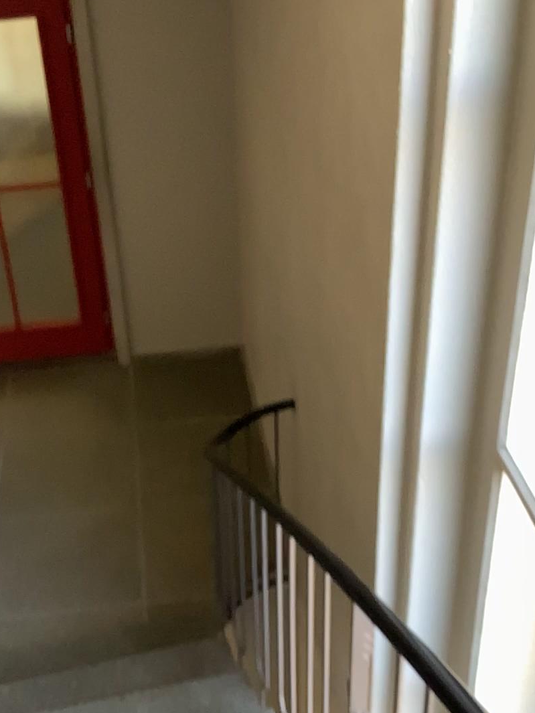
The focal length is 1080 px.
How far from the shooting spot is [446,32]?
2.18 m

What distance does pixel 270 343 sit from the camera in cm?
482

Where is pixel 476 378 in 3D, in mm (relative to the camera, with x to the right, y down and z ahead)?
(489, 53, 2570)

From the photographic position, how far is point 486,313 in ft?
8.08

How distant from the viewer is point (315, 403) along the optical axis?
396 centimetres

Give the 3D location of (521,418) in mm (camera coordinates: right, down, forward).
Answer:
(581, 144, 2515)

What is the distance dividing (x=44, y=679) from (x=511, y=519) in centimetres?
213

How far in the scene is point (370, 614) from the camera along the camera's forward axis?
2.39 m

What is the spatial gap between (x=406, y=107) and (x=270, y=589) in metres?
1.58

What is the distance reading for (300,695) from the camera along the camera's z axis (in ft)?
10.5

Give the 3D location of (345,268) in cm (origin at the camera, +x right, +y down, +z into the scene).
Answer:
(21, -23, 289)

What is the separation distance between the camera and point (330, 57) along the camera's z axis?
9.15 feet

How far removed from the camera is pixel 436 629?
10.2 ft

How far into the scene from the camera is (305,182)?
3.79 meters
